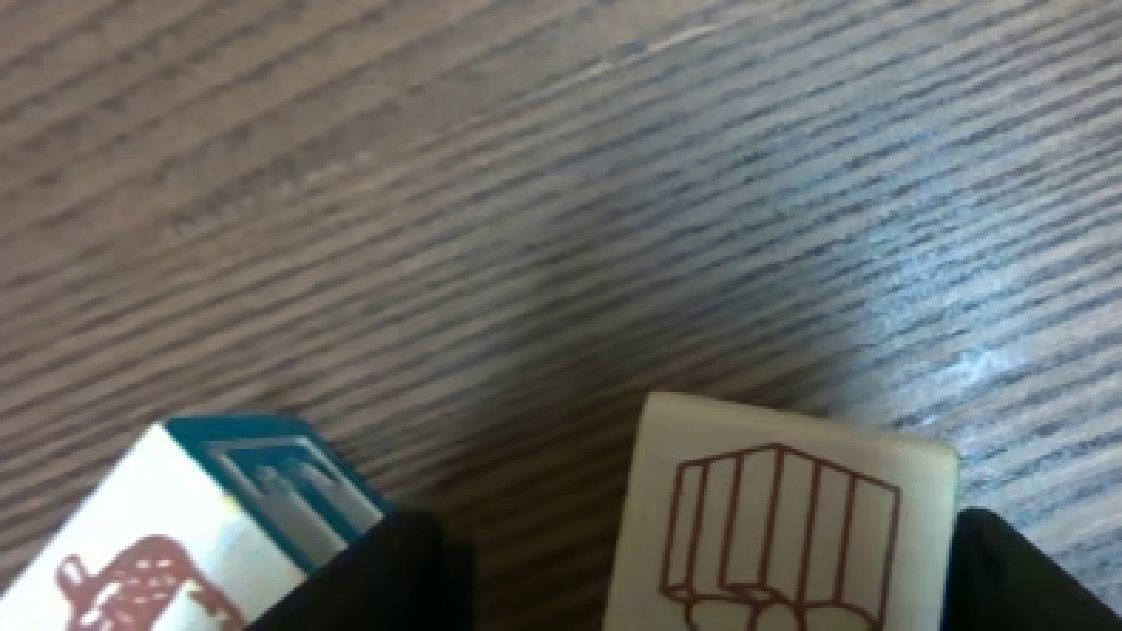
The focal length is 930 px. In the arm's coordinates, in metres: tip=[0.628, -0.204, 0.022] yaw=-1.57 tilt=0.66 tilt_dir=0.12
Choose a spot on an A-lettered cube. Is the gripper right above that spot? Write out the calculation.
A-lettered cube: pixel (231, 501)
Spot straight below the gripper: (663, 562)
Offset right in the picture ≈ -0.042 m
Offset up in the picture ≈ 0.006 m
Picture right, in the arm's axes = (cos(yaw), sin(yaw)) = (cos(-1.57), sin(-1.57)) = (0.001, -1.000)
Picture up, in the arm's axes = (-sin(yaw), cos(yaw)) = (1.000, 0.001)
Move = offset right × picture right + offset up × picture up = -0.042 × (0.001, -1.000) + 0.006 × (1.000, 0.001) = (0.006, 0.042) m
New position = tip + move = (0.628, -0.204) + (0.006, 0.042) = (0.634, -0.162) m
Distance to move = √(0.006² + 0.042²) = 0.042 m
Lined up (within 0.02 m)? 0.042 ≥ 0.02, so no
